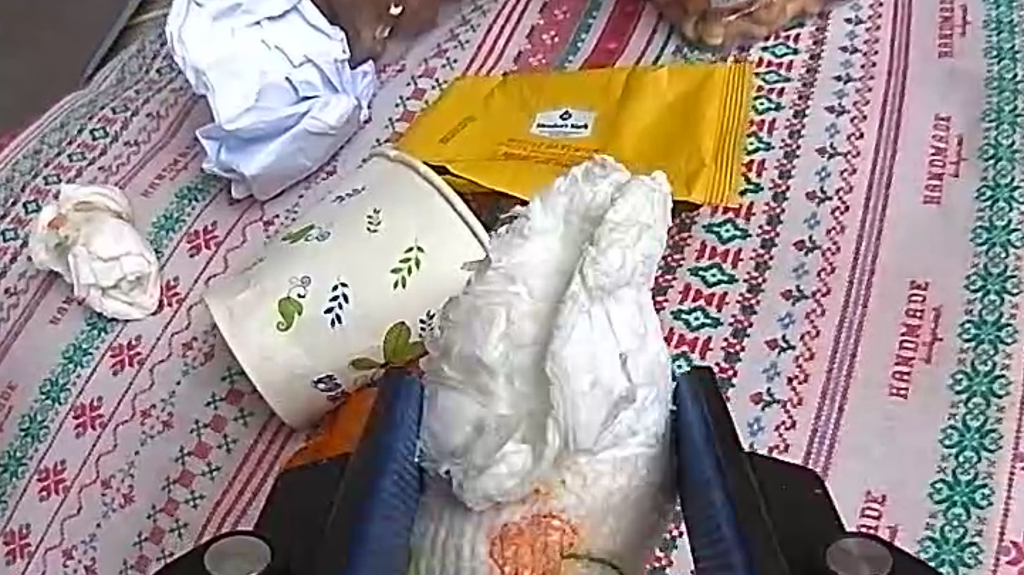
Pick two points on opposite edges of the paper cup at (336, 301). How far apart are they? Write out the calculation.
Real span ≈ 8.3 cm
Opposite edges: (244, 376), (462, 200)
Apparent span = sqrt((462 - 244)^2 + (376 - 200)^2) = 280 px
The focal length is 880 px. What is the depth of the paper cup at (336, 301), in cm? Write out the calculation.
Depth = focal length * real span / apparent span = 880 * 8.3 / 280 = 26.1 cm
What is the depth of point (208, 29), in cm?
31.3
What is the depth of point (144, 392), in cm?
28.9
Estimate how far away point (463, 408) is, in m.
0.11
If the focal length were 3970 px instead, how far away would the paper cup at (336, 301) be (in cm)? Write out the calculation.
Depth = focal length * real span / apparent span = 3970 * 8.3 / 280 = 117.7 cm
